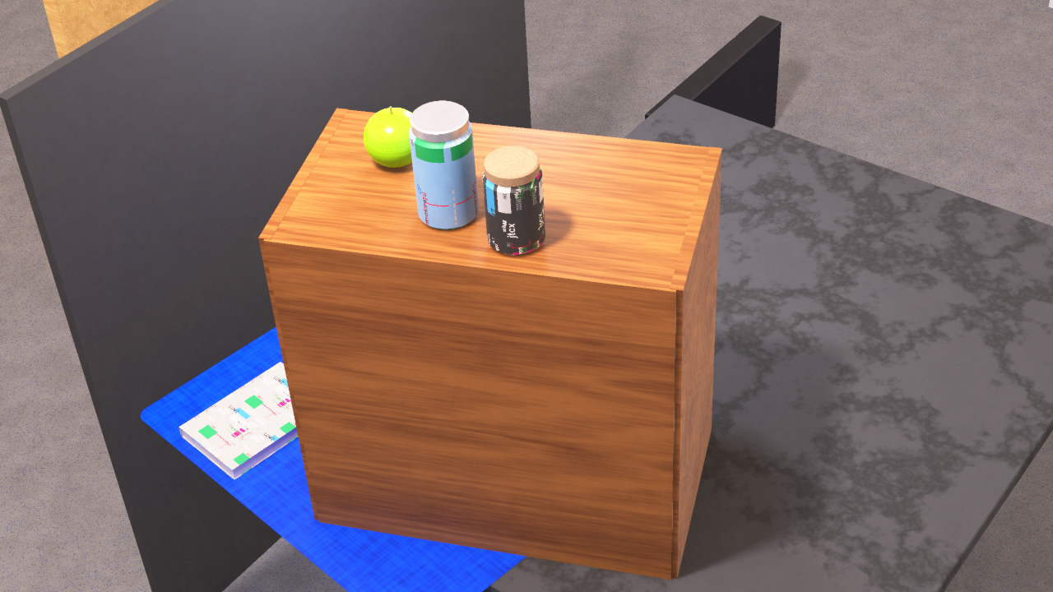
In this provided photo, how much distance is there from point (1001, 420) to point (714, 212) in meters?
0.613

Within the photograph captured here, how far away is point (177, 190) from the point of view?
2.497m

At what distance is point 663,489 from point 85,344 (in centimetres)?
98.4

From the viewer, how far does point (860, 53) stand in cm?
431.2

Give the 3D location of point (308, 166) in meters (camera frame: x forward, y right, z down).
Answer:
(1.996, -0.273, -0.163)

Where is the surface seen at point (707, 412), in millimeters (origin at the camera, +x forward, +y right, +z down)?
(2223, 254, 163)

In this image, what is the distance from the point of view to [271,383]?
2397 millimetres

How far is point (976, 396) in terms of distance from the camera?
2.334m

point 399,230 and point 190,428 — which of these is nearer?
point 399,230

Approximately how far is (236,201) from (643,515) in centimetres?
96.6

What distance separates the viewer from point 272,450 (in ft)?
7.581

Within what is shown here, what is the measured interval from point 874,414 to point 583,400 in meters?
0.589

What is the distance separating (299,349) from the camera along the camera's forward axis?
199.1 centimetres

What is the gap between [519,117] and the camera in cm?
324.5

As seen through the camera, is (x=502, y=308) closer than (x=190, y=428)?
Yes

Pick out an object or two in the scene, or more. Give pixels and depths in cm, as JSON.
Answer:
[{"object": "jar", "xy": [513, 200], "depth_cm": 178.2}]

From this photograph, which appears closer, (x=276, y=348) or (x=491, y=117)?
(x=276, y=348)

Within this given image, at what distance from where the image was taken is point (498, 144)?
2.014 meters
